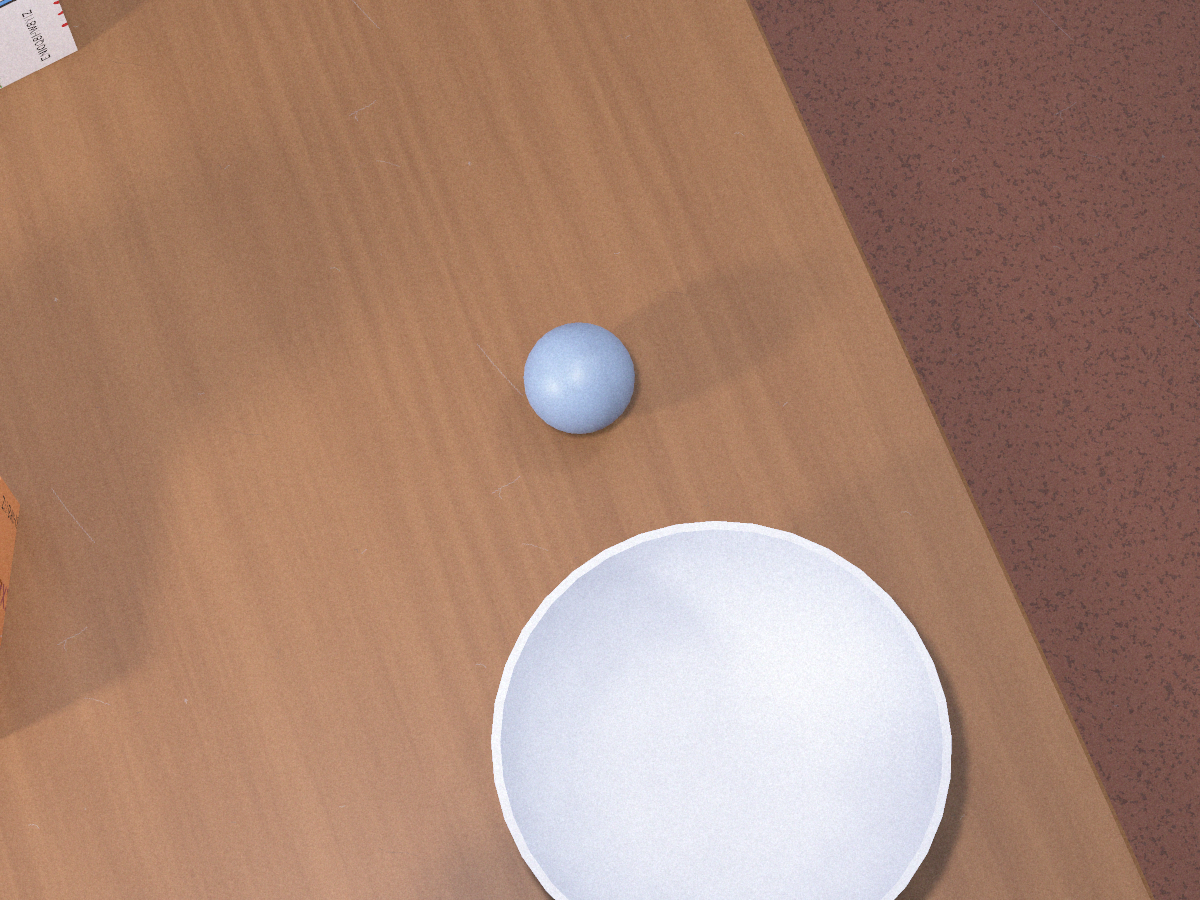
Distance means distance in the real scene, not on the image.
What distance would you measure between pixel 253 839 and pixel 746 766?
0.171 m

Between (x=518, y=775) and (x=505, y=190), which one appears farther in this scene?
(x=505, y=190)

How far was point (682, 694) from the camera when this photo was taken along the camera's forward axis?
2.733ft

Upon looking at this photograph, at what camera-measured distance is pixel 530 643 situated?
2.630 ft

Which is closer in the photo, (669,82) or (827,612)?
(827,612)

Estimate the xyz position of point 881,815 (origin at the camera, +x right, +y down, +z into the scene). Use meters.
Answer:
(0.095, 0.123, 0.804)

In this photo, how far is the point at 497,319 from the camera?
0.885m

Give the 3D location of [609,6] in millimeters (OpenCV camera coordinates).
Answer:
(4, -173, 930)

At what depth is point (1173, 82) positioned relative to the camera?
187.8 centimetres

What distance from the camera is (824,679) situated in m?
0.830

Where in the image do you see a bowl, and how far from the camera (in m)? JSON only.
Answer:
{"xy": [721, 725], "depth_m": 0.829}

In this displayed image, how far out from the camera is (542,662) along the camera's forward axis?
0.810 m

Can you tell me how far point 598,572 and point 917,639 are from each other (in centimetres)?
11.0

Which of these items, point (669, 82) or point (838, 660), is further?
point (669, 82)

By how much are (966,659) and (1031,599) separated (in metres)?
0.910

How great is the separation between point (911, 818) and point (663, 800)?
86 millimetres

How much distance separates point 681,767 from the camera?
82.4cm

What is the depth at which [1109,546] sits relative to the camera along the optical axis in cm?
174.7
